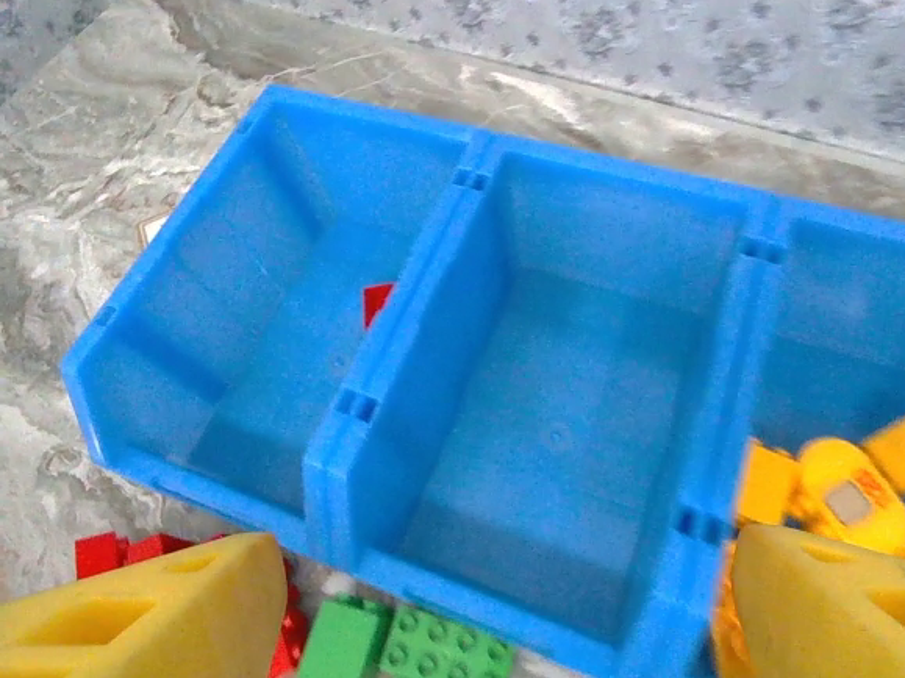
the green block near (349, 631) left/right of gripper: Left
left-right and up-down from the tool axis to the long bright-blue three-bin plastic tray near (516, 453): 0.3 inches right / 6.0 inches down
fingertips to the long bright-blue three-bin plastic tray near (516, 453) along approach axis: 9.1 inches
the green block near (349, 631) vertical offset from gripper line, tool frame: 7.6 inches down
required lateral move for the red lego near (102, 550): Left
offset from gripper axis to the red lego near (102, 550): 8.7 inches left / 7.1 inches down
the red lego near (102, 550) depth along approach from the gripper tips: 7.1 inches
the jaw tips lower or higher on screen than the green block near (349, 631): Higher
